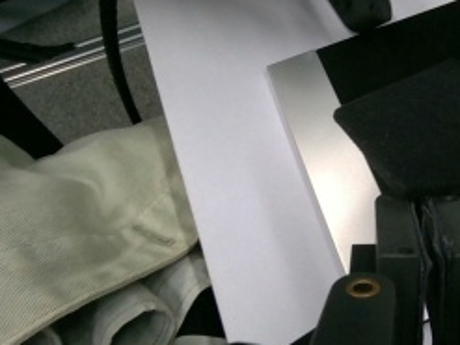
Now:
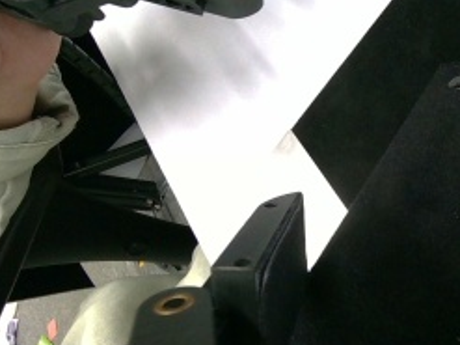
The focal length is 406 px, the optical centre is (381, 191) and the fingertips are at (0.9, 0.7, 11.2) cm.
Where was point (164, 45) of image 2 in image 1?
out of view
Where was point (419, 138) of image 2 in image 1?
[441, 81]
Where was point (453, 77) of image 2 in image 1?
out of view
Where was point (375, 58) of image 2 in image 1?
[404, 35]
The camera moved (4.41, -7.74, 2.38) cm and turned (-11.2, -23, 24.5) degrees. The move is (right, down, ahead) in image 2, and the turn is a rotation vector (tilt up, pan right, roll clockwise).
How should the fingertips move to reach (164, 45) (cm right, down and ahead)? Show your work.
Match in image 1: out of view, so can't triangulate
Depth by eye ~ 25.1 cm
Right of the camera = (x - centre x) * depth / focal length = (164 - 381) * 25.1 / 406 = -13.4 cm
Down from the camera = (y - centre y) * depth / focal length = (45 - 191) * 25.1 / 406 = -9.0 cm
Offset = (right, down, depth) - fingertips = (-13.4, -9.0, 25.1) - (0.9, 0.7, 11.2) = (-14.3, -9.7, 13.9) cm
Would closing now pinch that exact spot? no
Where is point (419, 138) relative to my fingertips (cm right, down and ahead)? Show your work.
Match in image 1: (441, 81)
Lens distortion: small
With the camera's turn undone = (441, 81) rotated by (11.2, 23, -24.5) degrees = (550, -89)
Parallax in y = -89 - 138 = -227 px
Pixels from centre = -89 - 191 = -280 px
Depth = (focal length * move down - pixels from centre * move ahead) / parallax = (406 * (-7.74) - (-280) * 2.38) / (-227) = (-3142.44 - (-666.4)) / (-227) = -2476.04 / (-227) = 10.9 cm
Right of the camera = (x - centre x) * depth / focal length = (419 - 381) * 10.9 / 406 = 1.0 cm
Down from the camera = (y - centre y) * depth / focal length = (138 - 191) * 10.9 / 406 = -1.4 cm
Offset = (right, down, depth) - fingertips = (1.0, -1.4, 10.9) - (0.9, 0.7, 11.2) = (0.1, -2.1, -0.3) cm
Would closing now pinch that exact spot? no
